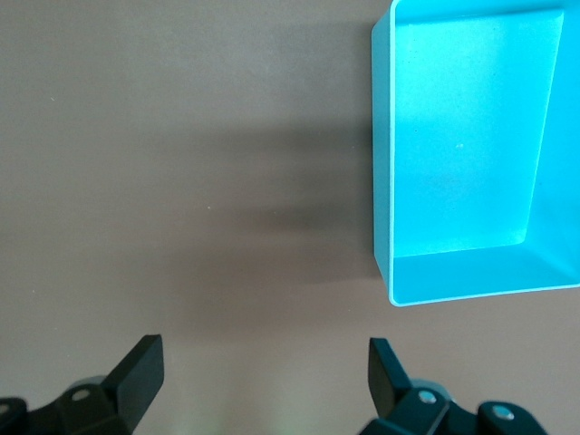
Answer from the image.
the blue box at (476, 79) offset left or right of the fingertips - Right 9.4in
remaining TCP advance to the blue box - 11.1in
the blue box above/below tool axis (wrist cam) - Up 7.8in
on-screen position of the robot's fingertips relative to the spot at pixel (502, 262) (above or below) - Below
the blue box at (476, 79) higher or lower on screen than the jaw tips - Higher
